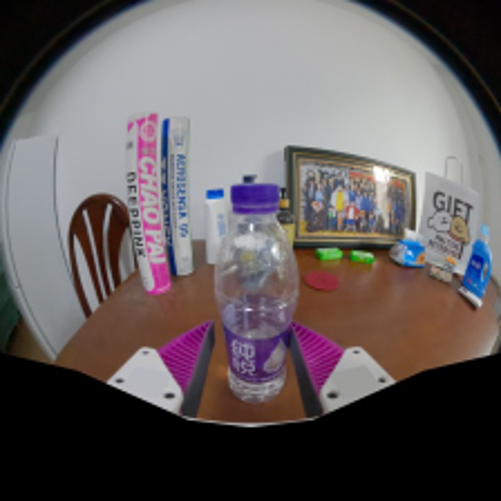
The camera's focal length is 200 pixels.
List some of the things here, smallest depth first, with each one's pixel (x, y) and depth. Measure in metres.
pink cylindrical tube: [144, 206]; 0.320 m
blue toothpaste tube: [175, 133]; 0.349 m
red round coaster: [316, 280]; 0.451 m
white bottle: [215, 206]; 0.484 m
blue tissue pack: [408, 251]; 0.492 m
brown wooden chair: [86, 224]; 0.538 m
small green packet: [356, 256]; 0.544 m
dark glass bottle: [285, 218]; 0.546 m
small green packet: [323, 253]; 0.562 m
framed group photo: [345, 200]; 0.619 m

